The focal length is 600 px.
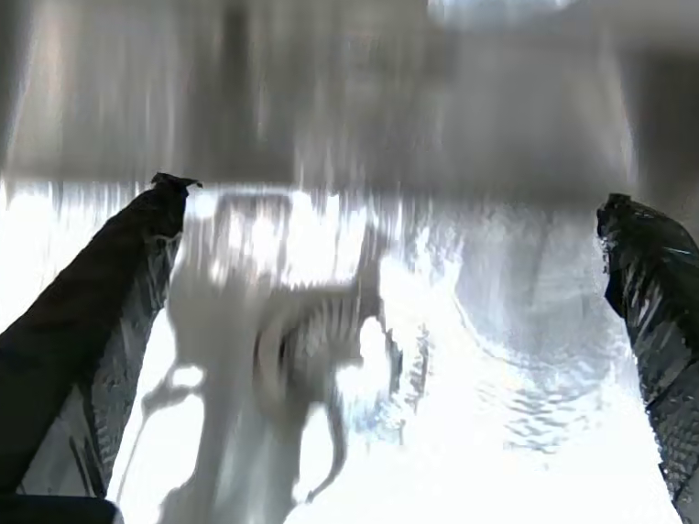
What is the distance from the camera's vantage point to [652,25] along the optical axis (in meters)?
0.27

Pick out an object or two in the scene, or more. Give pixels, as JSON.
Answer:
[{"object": "drain", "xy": [319, 348]}]

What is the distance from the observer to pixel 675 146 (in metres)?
0.33

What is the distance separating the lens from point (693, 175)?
342 millimetres

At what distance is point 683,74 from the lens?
29.1 centimetres
